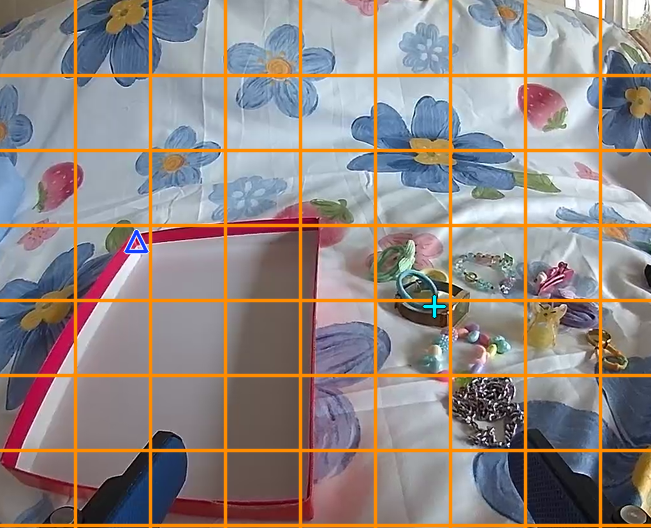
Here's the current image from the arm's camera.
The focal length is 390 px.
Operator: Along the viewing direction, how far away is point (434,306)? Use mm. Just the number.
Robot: 328
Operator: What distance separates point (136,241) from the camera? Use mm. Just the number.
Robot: 408
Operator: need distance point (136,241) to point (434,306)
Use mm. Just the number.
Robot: 323
